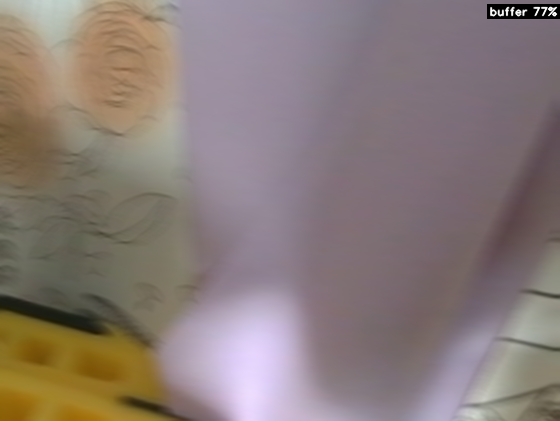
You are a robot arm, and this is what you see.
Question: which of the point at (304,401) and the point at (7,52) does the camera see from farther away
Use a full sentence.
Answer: Between the point at (304,401) and the point at (7,52), the more distant from the lens is the point at (7,52).

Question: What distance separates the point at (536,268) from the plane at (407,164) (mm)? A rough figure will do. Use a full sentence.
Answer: The distance separating the point at (536,268) and the plane at (407,164) is roughly 22 millimetres.

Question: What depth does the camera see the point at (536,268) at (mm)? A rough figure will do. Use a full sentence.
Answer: The distance from the camera to the point at (536,268) is 94 millimetres.

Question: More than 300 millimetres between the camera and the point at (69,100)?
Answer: no

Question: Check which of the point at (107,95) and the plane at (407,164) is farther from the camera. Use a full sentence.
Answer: For the point at (107,95) versus the plane at (407,164), the deeper object is the point at (107,95).

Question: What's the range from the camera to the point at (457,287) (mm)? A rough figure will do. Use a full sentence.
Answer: Measured from the camera, the point at (457,287) is 97 millimetres away.

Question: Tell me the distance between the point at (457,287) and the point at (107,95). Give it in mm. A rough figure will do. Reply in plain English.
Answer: Straight-line distance, the point at (457,287) to the point at (107,95): 80 millimetres.

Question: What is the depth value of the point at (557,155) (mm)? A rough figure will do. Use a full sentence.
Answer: The distance between the lens and the point at (557,155) is 89 millimetres.

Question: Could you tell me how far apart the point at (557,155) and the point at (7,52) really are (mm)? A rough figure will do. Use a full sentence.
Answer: In the real scene, the point at (557,155) and the point at (7,52) are separated by 122 millimetres, point to point.

